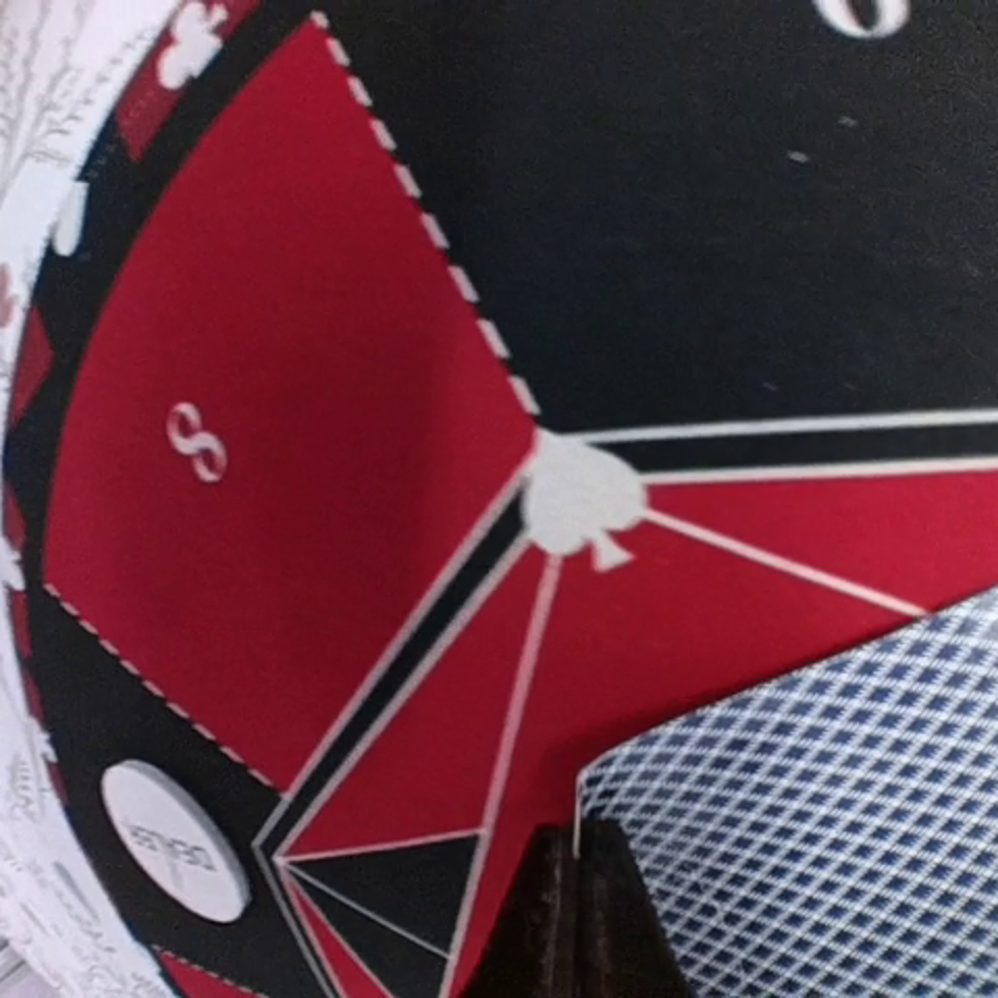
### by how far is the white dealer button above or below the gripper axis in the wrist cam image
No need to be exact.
Down: 5 cm

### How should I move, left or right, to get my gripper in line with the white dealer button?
Left

